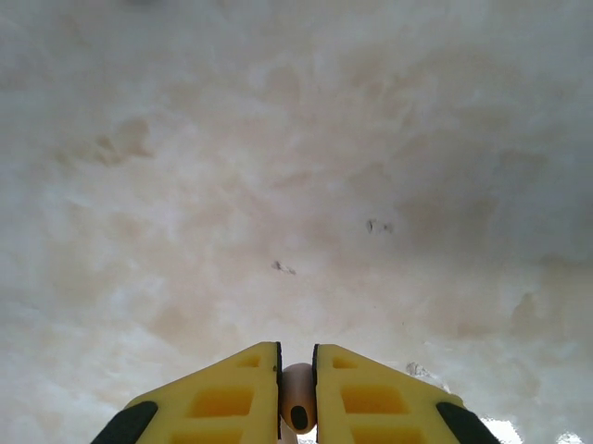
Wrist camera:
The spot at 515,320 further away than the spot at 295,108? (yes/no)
no

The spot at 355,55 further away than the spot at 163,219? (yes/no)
no

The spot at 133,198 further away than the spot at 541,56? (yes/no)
yes

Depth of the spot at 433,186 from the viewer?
around 7 inches

